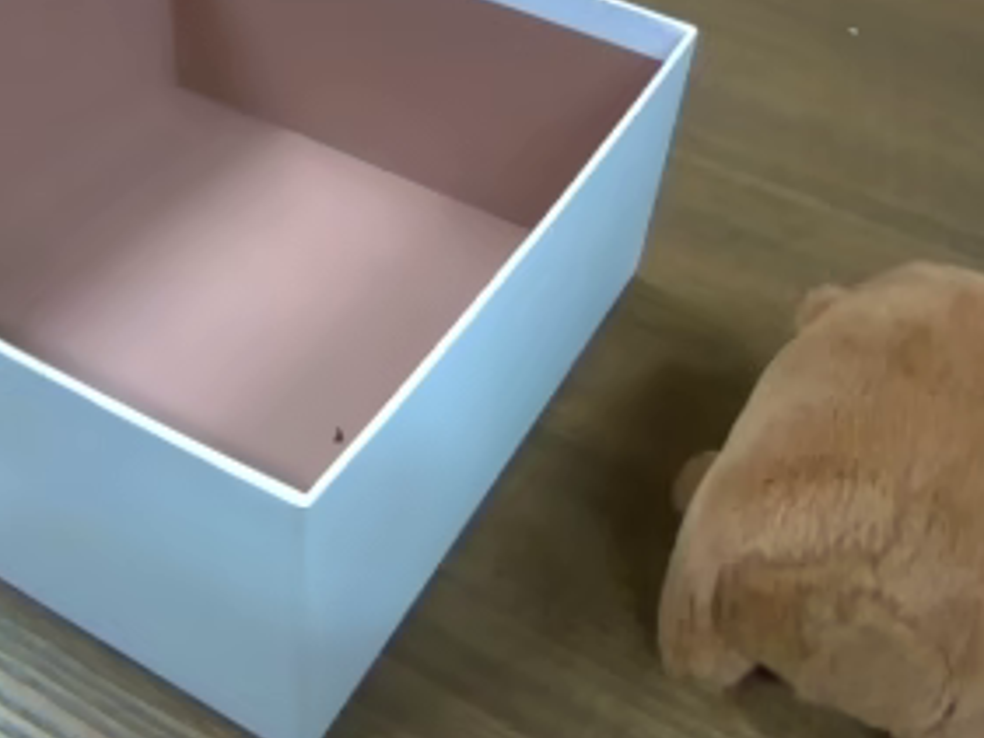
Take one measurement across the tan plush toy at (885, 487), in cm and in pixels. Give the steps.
Actual span ~ 10.1 cm
Endpoints: (824, 705), (947, 267)
Span in pixels = sqrt((947 - 824)**2 + (705 - 267)**2) = 455 px
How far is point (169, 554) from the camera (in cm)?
21.2
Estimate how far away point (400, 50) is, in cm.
36.3
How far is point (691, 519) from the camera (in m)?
0.248
